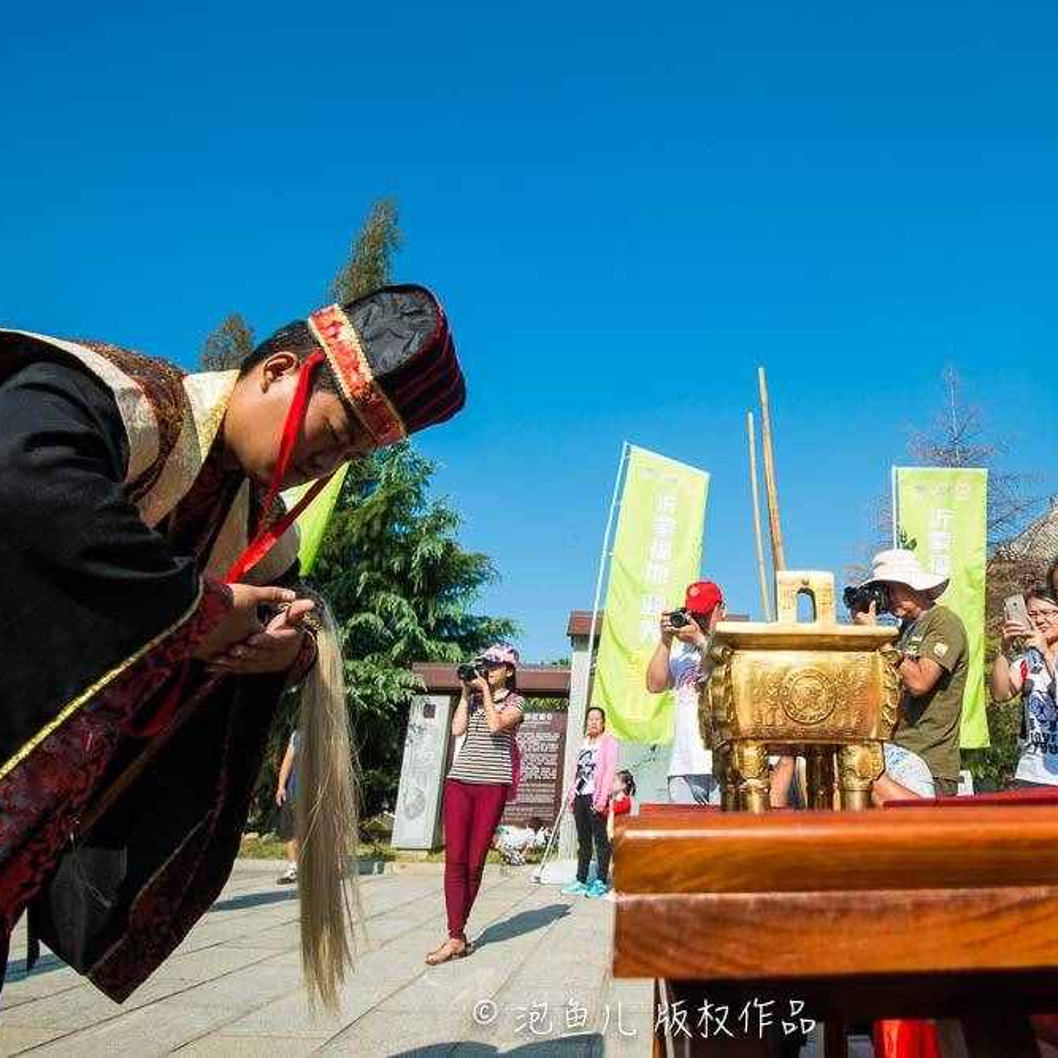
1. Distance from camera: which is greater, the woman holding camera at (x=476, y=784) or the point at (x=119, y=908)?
the woman holding camera at (x=476, y=784)
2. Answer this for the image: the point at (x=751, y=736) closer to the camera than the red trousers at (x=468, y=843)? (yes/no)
yes
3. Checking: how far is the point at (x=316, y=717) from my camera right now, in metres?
about 2.447 m
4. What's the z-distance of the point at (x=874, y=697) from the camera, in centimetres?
about 216.1 cm
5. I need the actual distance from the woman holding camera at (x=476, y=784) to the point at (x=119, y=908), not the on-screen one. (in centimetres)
about 277.0 cm
